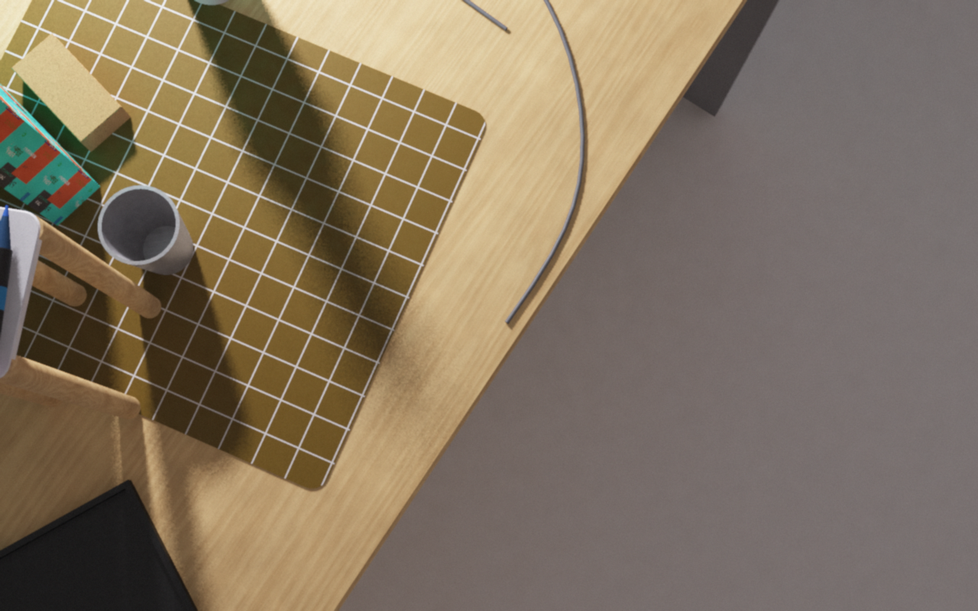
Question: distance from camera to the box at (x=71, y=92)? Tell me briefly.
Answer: About 111.7 centimetres.

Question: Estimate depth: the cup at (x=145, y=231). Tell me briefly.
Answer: Around 111.3 centimetres.

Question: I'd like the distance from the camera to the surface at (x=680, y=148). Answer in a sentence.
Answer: The depth is 202.0 centimetres.

